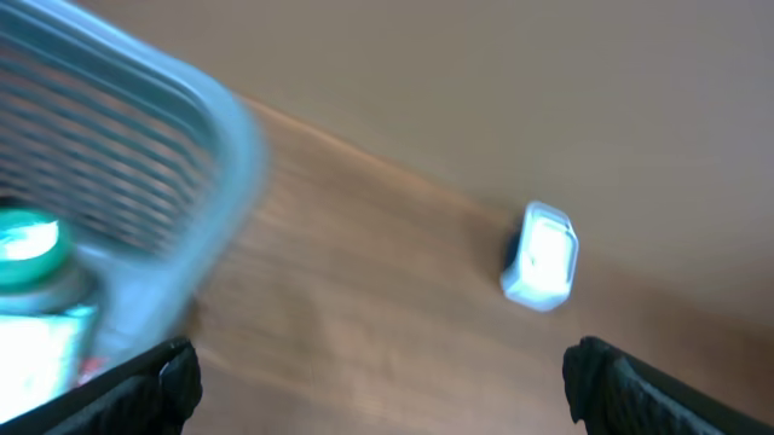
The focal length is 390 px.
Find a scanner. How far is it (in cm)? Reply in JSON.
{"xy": [541, 256], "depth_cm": 58.4}
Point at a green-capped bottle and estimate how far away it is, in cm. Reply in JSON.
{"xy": [24, 236], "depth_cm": 30.7}
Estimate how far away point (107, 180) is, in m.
0.312
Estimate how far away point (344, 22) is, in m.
0.486
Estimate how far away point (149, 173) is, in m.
0.290
